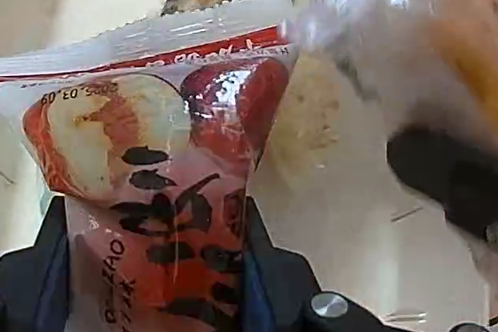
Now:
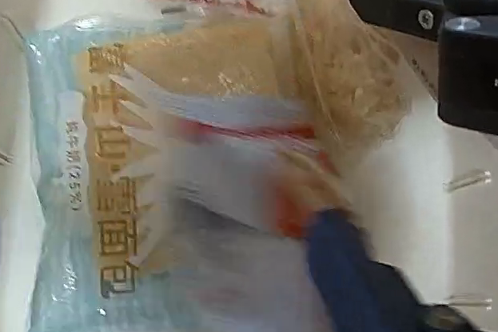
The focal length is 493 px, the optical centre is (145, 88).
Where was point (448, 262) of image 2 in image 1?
[393, 284]
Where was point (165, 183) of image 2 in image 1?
hidden
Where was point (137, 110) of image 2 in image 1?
hidden
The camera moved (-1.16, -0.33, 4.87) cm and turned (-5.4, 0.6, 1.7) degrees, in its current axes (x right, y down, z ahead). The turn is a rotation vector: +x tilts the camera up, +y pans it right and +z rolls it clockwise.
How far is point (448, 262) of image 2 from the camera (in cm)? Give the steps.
Same point in image 1: (393, 284)
Lens distortion: too large to triangulate
Depth ≈ 20.5 cm
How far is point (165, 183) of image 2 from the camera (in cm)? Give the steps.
Same point in image 1: hidden, so can't triangulate
Depth ≈ 19.2 cm
